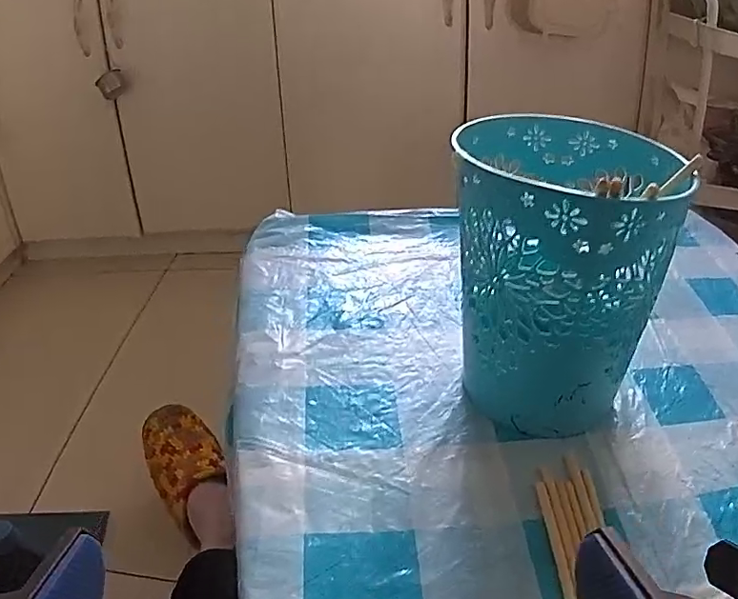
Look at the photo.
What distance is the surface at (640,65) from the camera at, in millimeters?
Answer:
Approximately 1028mm.
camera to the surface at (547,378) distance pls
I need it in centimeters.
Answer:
I'd say 30.1cm.
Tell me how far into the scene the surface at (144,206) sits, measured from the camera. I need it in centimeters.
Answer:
128.8cm.
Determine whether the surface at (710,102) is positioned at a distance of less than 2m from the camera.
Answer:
yes
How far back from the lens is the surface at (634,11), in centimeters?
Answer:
The surface at (634,11) sits about 96.8cm away.
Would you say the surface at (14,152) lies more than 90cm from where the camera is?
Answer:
yes
